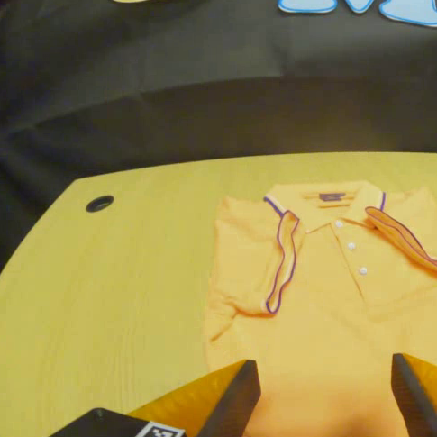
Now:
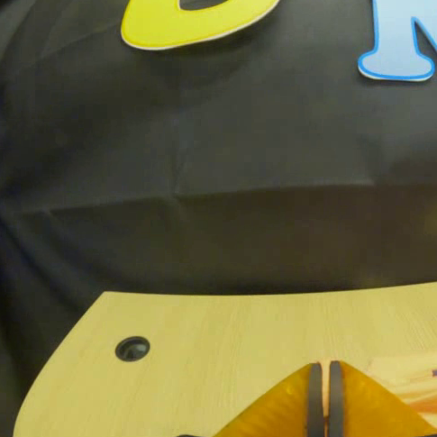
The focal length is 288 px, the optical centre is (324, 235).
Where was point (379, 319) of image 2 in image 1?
[283, 171]
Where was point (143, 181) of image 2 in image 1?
[117, 88]
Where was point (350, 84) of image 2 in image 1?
[273, 16]
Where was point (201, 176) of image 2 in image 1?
[160, 79]
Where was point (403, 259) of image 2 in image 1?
[307, 135]
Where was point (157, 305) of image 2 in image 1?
[119, 177]
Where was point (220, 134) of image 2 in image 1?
[175, 51]
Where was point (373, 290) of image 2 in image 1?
[283, 157]
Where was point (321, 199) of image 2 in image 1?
[244, 90]
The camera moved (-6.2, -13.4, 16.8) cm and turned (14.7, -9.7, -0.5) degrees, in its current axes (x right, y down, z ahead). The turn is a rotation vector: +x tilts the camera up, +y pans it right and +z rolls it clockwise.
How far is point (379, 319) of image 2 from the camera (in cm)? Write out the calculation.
Same point in image 1: (283, 171)
Lens distortion: too large to triangulate
Depth by eye: about 38.9 cm
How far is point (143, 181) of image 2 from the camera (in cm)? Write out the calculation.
Same point in image 1: (117, 88)
Lens distortion: too large to triangulate
Depth by eye: about 39.5 cm
